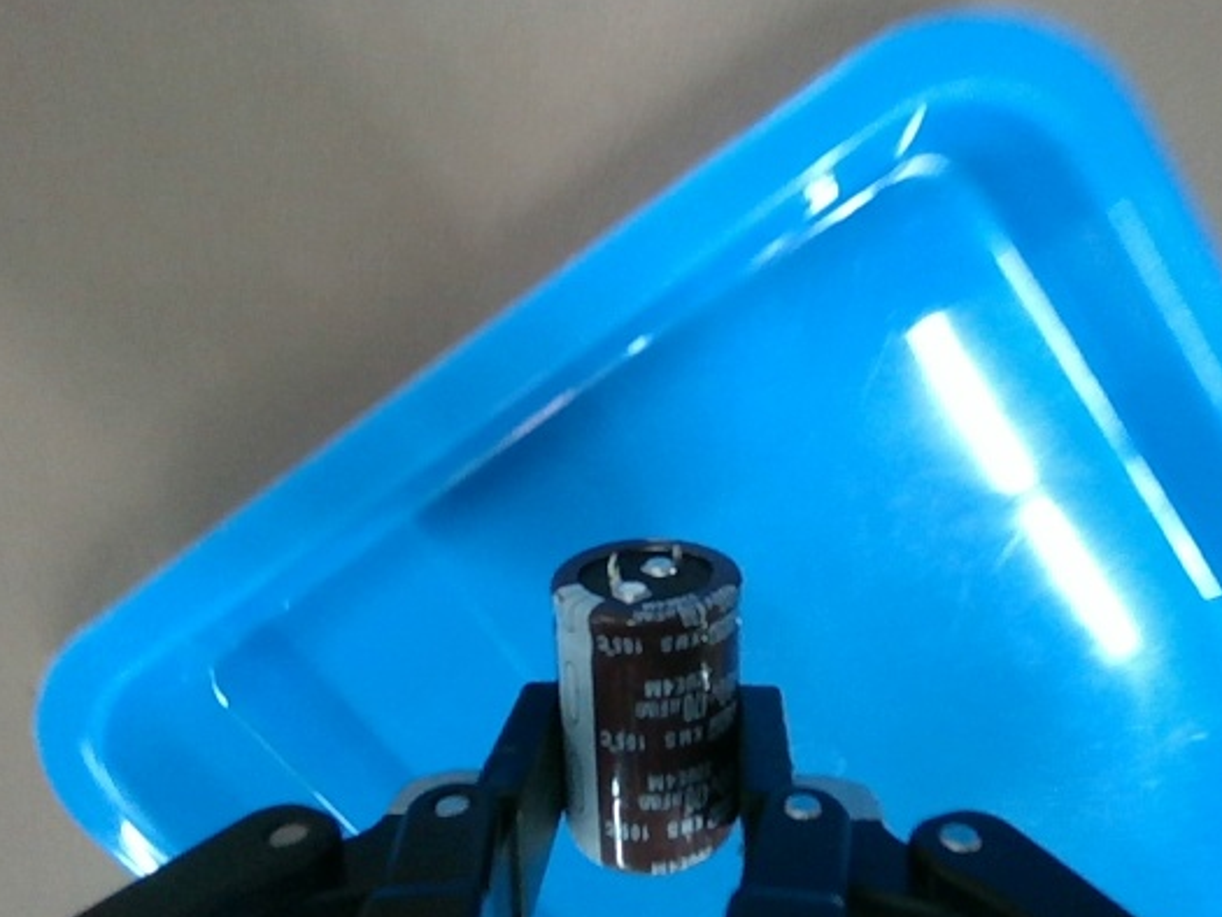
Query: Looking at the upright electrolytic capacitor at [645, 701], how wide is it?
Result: 0.028 meters
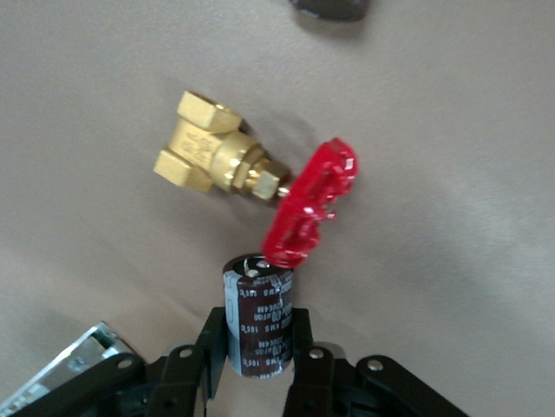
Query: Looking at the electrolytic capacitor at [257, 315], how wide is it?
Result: 0.028 meters
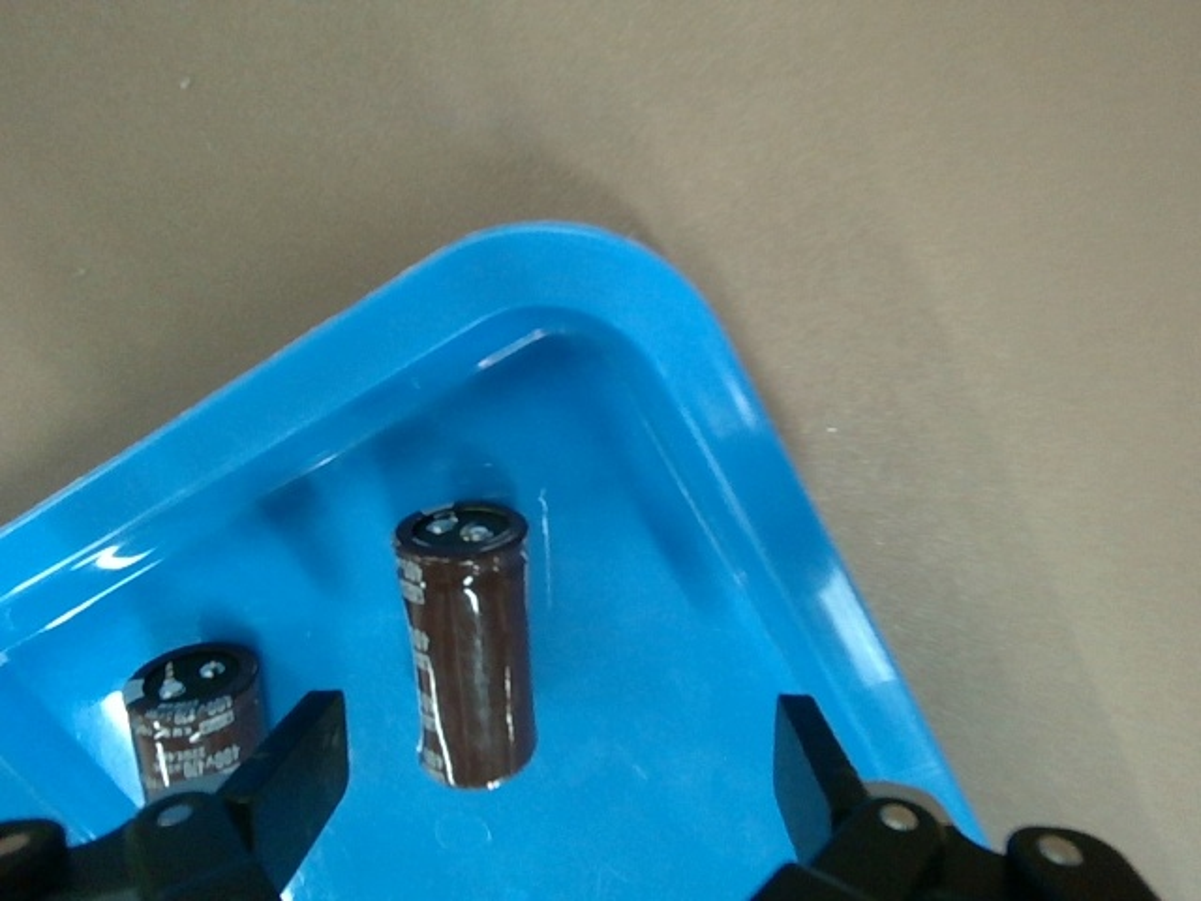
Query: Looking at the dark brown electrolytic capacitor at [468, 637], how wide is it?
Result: 0.026 meters
